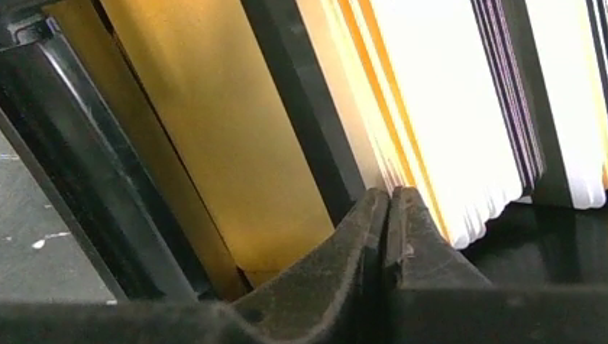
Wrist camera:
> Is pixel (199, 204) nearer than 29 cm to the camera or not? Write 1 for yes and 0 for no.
1
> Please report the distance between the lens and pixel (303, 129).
13.0 cm.
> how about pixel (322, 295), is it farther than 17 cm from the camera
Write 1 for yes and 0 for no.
0
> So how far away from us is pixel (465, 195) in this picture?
15.3 cm.
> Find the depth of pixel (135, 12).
11.9 cm.
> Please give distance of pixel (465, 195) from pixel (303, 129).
4.8 cm.
